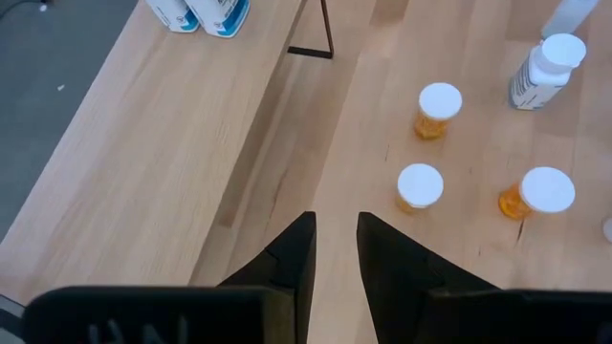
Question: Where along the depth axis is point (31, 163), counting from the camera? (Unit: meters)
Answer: about 1.539 m

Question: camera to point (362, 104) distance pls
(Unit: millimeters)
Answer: about 431 mm

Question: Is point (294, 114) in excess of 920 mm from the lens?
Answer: no

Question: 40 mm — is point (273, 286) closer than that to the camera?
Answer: no

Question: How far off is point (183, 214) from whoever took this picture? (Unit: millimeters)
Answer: about 259 mm

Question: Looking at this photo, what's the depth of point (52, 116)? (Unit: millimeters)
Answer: about 1619 mm

